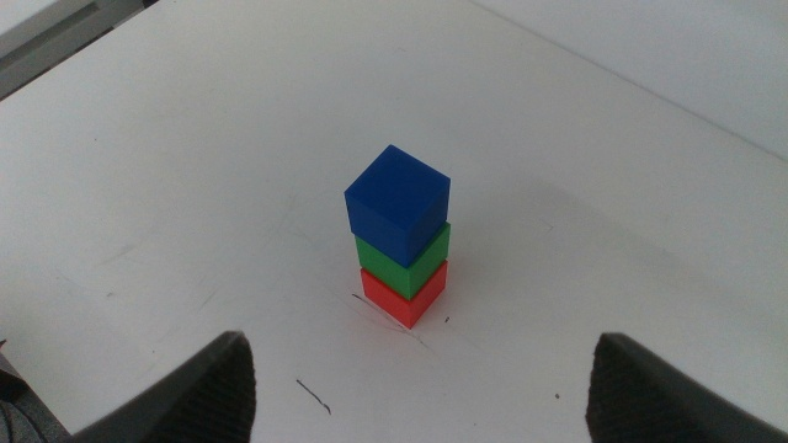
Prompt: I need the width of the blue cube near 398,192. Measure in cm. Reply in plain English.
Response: The span of the blue cube near 398,192 from edge to edge is 6.4cm.

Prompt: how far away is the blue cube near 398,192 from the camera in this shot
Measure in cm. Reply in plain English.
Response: The distance between the lens and the blue cube near 398,192 is 35.0cm.

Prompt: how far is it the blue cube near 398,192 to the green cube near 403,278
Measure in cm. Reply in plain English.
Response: Measured point to point, the blue cube near 398,192 and the green cube near 403,278 are 7.3cm apart.

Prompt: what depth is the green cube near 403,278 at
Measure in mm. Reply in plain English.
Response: The depth of the green cube near 403,278 is 393mm.

